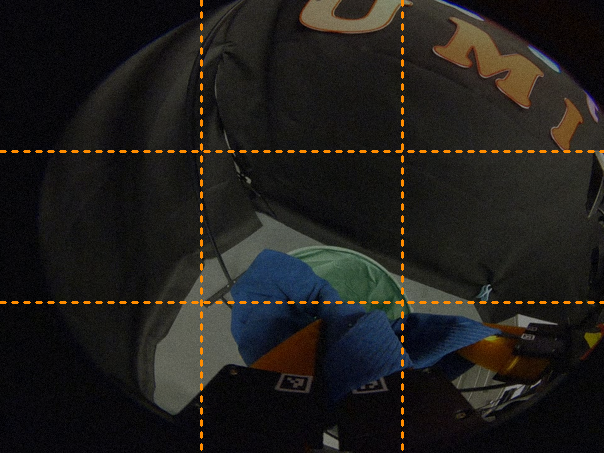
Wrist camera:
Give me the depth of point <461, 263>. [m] 0.672 meters
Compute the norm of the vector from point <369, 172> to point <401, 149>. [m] 0.138 meters
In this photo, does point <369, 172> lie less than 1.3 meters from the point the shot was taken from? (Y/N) Y
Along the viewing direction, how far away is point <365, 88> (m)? 0.383 meters
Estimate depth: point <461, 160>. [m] 0.400 meters
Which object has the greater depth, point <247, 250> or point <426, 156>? point <247, 250>
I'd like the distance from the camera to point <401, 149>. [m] 0.476 meters
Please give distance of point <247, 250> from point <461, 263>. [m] 1.020 meters
